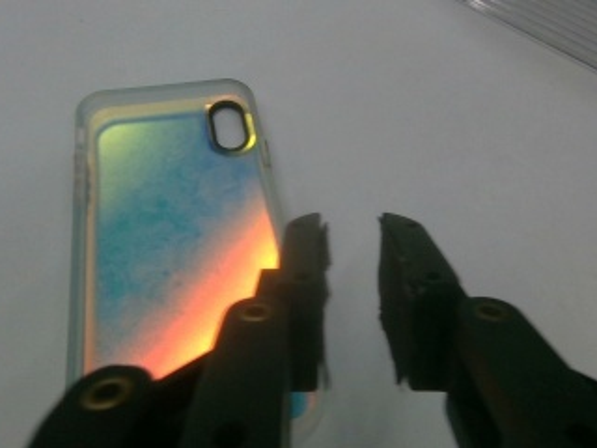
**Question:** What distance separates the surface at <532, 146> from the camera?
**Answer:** 20.0 centimeters

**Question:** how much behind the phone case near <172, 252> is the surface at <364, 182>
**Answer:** 2.7 centimeters

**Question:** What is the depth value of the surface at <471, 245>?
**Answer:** 16.6 centimeters

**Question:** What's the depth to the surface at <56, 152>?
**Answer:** 16.9 centimeters

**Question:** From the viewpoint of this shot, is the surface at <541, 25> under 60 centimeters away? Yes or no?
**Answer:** Yes

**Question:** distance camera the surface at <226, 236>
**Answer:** 15.7 centimeters

